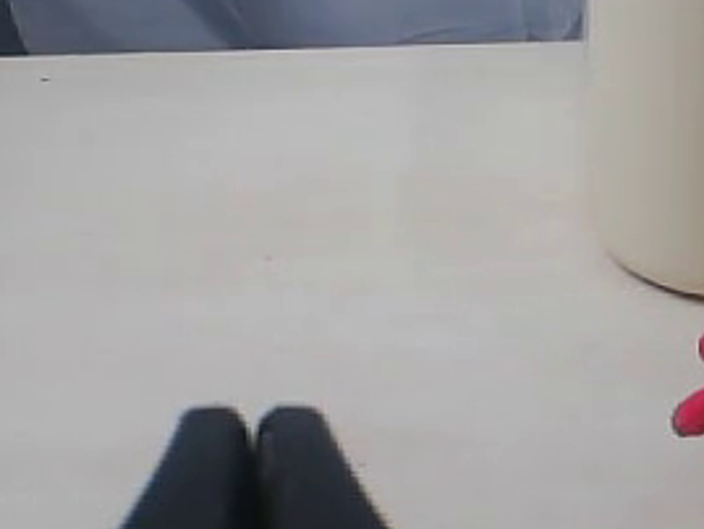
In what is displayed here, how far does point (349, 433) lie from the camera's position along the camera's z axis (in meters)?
0.429

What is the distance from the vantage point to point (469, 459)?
0.417 metres

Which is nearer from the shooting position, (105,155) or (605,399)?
(605,399)

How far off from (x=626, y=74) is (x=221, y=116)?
0.235 meters

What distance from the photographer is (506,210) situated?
543 mm

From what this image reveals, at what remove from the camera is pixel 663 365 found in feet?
1.494

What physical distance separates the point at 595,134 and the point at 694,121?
5.7cm

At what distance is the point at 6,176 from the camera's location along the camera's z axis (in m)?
0.581

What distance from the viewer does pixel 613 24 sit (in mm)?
453

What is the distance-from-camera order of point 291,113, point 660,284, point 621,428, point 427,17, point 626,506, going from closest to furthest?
1. point 626,506
2. point 621,428
3. point 660,284
4. point 291,113
5. point 427,17

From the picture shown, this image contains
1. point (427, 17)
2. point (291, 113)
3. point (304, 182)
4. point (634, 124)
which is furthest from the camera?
point (427, 17)

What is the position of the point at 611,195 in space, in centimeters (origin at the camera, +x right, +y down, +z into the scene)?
(9.6, -2.6, 49.0)

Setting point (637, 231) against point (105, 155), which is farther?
point (105, 155)

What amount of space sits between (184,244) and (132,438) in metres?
0.119

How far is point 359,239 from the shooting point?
20.76 inches

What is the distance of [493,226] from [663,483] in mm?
153

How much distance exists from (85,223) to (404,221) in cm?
13.6

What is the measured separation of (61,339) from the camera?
476 millimetres

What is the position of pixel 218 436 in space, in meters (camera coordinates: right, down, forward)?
(-0.011, 0.014, 0.110)

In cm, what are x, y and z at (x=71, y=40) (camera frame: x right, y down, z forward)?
(-22.1, -17.6, 99.4)

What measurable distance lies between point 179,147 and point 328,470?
50.6 centimetres

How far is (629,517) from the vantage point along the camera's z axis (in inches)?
15.63

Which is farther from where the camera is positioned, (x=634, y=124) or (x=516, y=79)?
(x=516, y=79)
